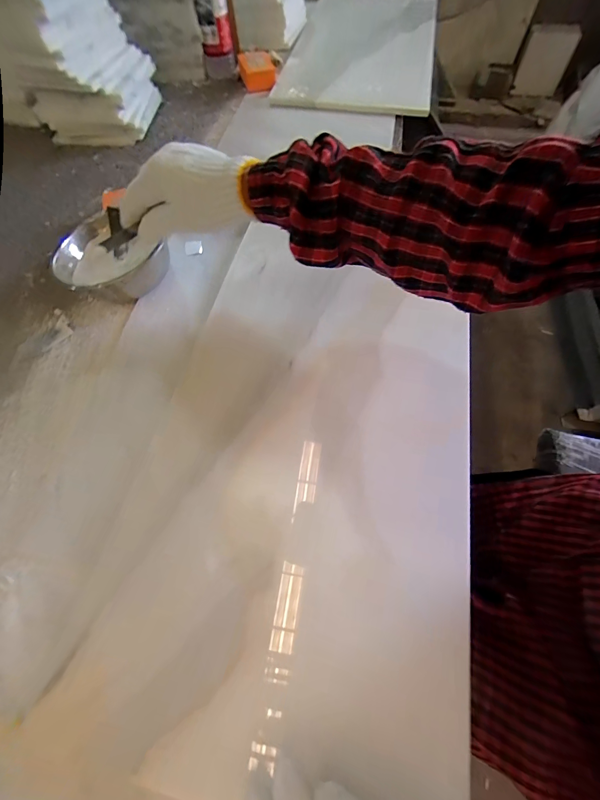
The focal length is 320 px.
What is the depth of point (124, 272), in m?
0.38
